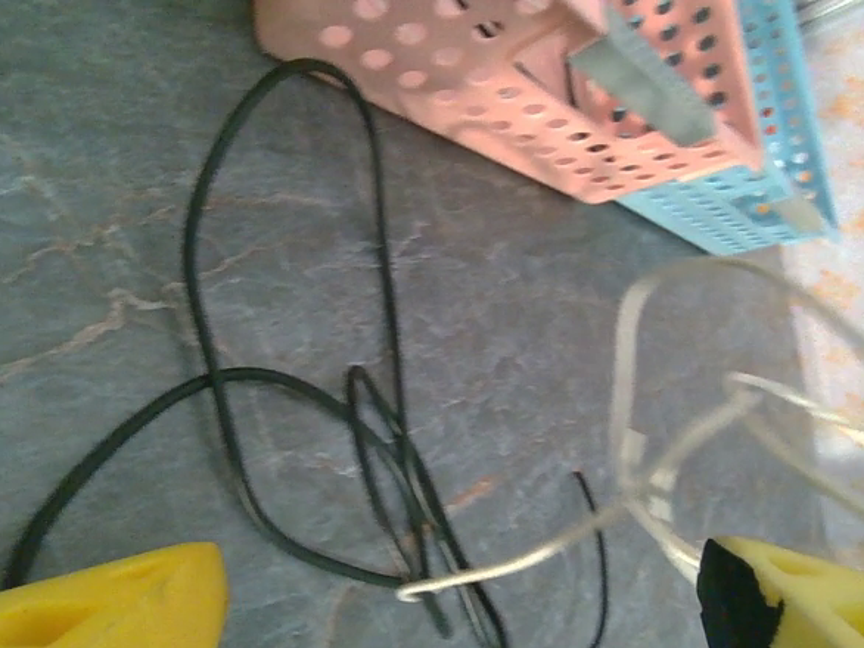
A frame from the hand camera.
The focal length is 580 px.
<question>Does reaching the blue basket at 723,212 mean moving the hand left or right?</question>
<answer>right</answer>
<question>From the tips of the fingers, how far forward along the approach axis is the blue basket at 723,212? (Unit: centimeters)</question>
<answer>28.8 cm</answer>
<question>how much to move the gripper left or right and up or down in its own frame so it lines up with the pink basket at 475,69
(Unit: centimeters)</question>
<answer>right by 0.4 cm, up by 7.4 cm</answer>
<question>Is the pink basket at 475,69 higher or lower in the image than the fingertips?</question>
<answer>higher</answer>
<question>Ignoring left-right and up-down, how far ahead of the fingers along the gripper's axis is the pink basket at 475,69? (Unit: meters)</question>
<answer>0.130 m</answer>
